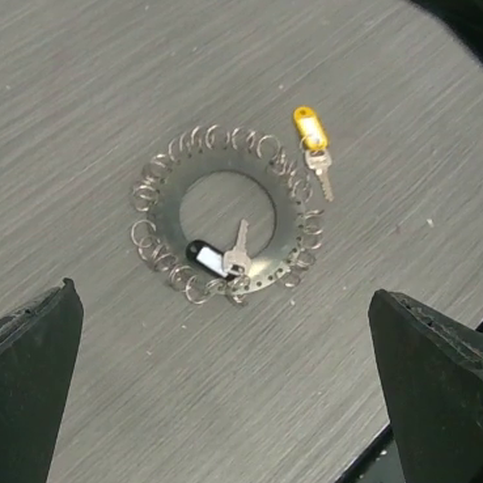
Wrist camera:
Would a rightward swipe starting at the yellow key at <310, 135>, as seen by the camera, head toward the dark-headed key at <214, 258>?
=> no
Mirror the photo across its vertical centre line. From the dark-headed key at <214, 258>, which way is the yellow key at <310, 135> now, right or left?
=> left
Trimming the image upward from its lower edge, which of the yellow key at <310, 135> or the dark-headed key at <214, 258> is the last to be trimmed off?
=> the yellow key
